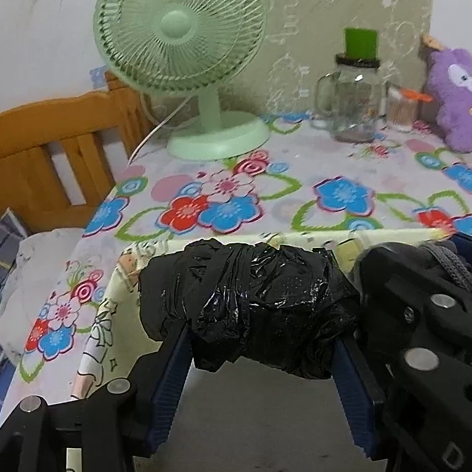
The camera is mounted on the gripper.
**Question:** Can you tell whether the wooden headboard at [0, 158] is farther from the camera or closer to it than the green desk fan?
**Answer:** Farther.

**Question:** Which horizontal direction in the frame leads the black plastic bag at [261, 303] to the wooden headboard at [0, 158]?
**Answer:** Left.

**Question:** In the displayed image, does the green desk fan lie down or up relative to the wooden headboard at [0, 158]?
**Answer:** Up.

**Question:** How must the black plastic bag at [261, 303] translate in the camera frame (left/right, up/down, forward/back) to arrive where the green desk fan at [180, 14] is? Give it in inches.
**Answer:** 3.4in left, 10.9in up and 6.3in forward.

